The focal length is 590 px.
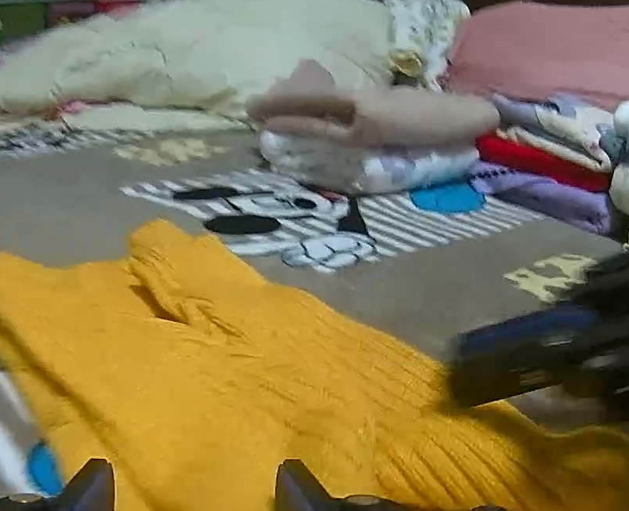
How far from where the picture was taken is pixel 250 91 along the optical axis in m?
0.94

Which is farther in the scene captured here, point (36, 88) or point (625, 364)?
point (36, 88)

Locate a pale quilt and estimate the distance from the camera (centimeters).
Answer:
(194, 46), 96.9 centimeters

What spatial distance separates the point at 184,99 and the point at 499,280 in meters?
0.69

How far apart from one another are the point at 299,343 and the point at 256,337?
0.02 m

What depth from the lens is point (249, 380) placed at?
22.7 centimetres

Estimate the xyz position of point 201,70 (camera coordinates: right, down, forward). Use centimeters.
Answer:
(-18.0, -31.7, 94.8)

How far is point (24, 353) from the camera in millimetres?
252

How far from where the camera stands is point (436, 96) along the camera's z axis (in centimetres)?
66.3

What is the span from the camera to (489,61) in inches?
42.85

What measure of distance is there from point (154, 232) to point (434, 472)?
27.8 centimetres

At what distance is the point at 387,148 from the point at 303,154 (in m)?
0.10

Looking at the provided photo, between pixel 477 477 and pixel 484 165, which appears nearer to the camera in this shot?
pixel 477 477

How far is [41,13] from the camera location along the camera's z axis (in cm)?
151.6

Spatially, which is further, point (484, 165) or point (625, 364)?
point (484, 165)

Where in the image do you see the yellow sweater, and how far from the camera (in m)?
(234, 382), 0.225 m

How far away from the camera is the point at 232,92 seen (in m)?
0.94

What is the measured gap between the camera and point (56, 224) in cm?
49.3

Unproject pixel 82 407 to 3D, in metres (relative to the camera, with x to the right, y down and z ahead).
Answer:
(-0.091, 0.059, 0.212)
